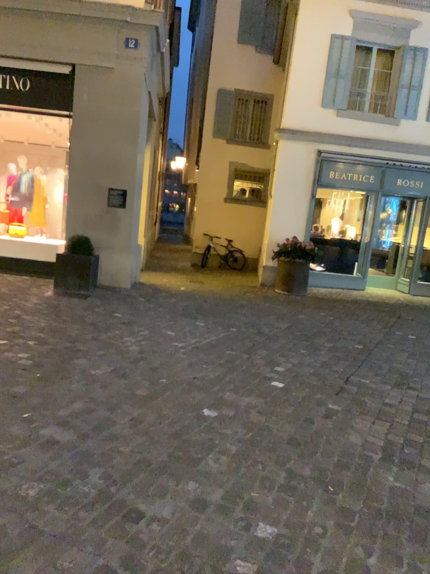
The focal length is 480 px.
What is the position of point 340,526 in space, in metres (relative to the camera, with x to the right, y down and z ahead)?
(0.55, 1.07, 2.08)

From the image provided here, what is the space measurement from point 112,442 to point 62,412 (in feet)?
1.54

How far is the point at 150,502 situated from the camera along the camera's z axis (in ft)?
6.92

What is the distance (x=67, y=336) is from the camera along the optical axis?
438 centimetres

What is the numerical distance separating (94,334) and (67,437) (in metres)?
1.99

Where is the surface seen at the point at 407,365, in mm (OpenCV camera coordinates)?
(1859, 814, 4590)

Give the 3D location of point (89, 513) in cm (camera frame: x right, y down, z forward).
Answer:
(-52, 97, 200)

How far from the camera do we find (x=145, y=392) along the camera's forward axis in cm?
331

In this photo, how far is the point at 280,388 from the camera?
3674mm

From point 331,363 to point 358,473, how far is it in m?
1.99

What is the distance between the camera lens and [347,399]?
3570 millimetres

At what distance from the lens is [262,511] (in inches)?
83.7

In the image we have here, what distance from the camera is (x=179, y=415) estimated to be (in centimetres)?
302

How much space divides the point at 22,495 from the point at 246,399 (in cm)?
168

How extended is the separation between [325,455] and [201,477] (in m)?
0.76

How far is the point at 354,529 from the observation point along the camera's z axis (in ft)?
6.79

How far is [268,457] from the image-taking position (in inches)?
102
